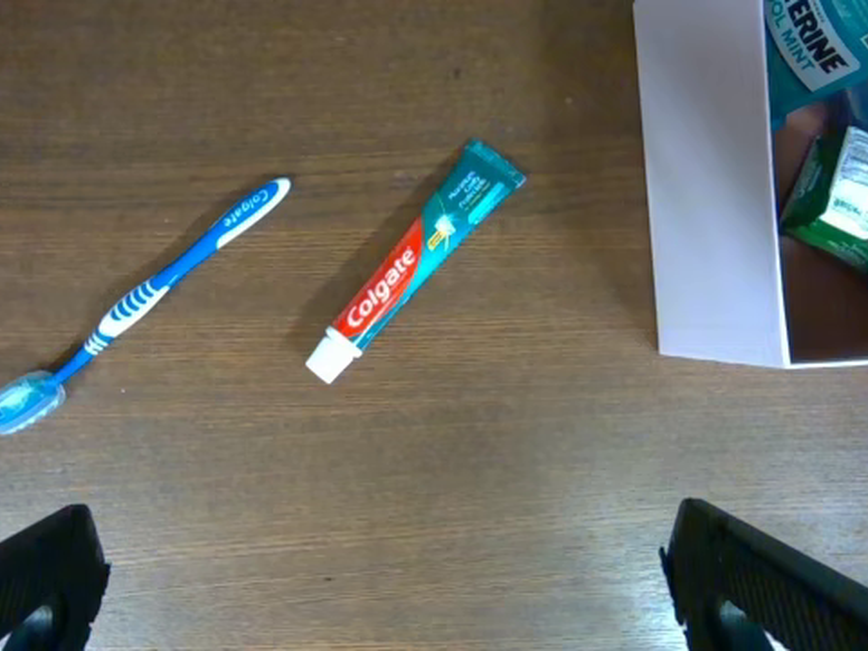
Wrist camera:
Query: If the end effector wanted to touch the toothpaste tube at (483, 181), how should it shift along each of its own axes?
Result: right by 48mm, up by 7mm and forward by 228mm
Query: Camera view: the blue-white toothbrush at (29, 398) left or right of the gripper?
Result: left
Query: How far in front of the end effector tip, along its axis, is the blue-white toothbrush?
Result: 165mm
